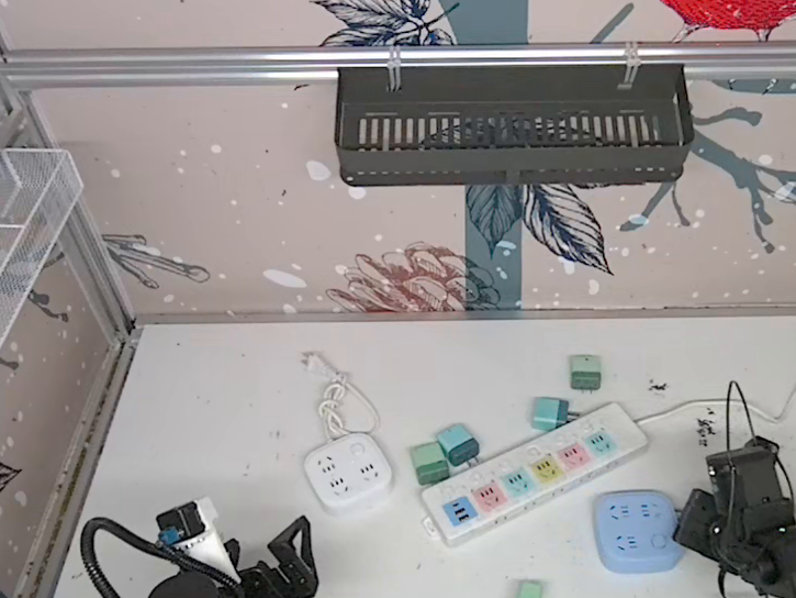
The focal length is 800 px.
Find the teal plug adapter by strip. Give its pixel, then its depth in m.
(547, 413), 1.090 m
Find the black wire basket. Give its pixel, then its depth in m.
(423, 130), 1.079 m
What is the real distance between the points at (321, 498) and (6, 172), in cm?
53.1
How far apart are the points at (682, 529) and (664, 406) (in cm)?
24.9
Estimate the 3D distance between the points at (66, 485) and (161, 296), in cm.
32.1
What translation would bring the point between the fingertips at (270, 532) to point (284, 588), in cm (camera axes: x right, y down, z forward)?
3.4, 3.9, -8.3
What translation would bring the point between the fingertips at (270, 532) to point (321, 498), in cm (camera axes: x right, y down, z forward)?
2.9, -1.6, 14.5
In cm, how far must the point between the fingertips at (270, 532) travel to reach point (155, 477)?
27.1
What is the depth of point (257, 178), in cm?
109.8
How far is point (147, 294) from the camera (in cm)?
123.9
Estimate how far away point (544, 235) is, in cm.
118.1
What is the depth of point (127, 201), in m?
1.12
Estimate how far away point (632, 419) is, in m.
1.08
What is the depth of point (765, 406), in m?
1.10
